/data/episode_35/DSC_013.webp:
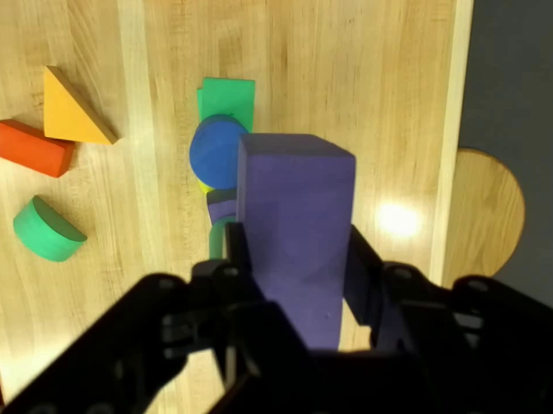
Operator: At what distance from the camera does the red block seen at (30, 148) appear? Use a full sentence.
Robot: As far as I can tell, the red block seen at (30, 148) is 45.2 cm from the camera.
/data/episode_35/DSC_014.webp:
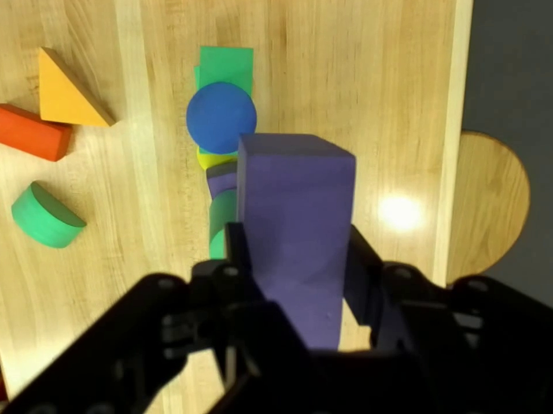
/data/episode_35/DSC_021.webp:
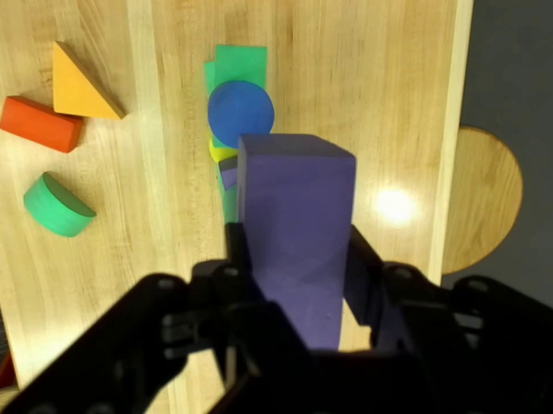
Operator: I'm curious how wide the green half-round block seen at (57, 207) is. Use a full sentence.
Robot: The width of the green half-round block seen at (57, 207) is 5.1 cm.
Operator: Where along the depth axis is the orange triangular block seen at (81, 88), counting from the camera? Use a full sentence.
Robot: In this image, the depth of the orange triangular block seen at (81, 88) is roughly 45.2 cm.
